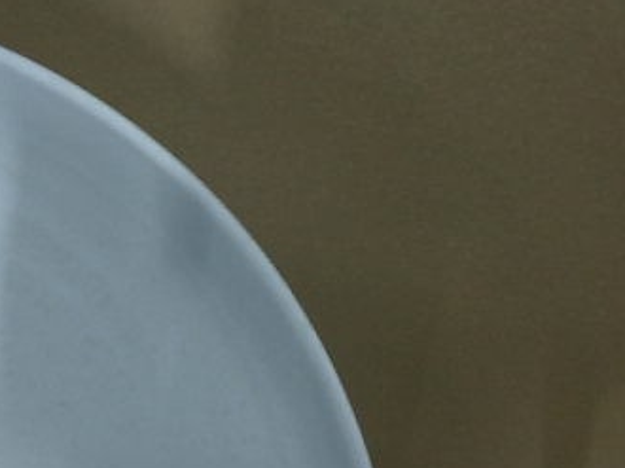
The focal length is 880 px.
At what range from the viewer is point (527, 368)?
0.605ft

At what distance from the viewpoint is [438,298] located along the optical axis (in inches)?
7.19

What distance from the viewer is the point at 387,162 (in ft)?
0.589

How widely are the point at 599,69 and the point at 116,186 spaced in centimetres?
9.9

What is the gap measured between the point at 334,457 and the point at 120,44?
91mm

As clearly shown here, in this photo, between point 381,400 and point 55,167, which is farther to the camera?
point 381,400

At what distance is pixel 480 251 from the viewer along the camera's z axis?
0.182m

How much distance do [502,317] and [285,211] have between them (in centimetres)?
5.0

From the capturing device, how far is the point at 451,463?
0.187m

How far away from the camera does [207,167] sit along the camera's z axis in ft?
0.589

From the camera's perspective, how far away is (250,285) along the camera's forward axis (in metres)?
0.156

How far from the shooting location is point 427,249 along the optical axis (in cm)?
18.2

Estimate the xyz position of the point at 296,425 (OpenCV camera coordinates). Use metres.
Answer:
(-0.003, 0.035, 0.163)

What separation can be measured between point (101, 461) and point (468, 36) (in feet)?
0.373

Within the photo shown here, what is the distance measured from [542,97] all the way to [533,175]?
1.6cm

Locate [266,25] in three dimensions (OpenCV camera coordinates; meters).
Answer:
(-0.009, -0.043, 0.176)

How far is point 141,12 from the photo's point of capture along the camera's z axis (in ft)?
0.576

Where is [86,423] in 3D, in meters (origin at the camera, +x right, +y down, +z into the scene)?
(-0.046, 0.038, 0.178)

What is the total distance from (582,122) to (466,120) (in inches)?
0.91
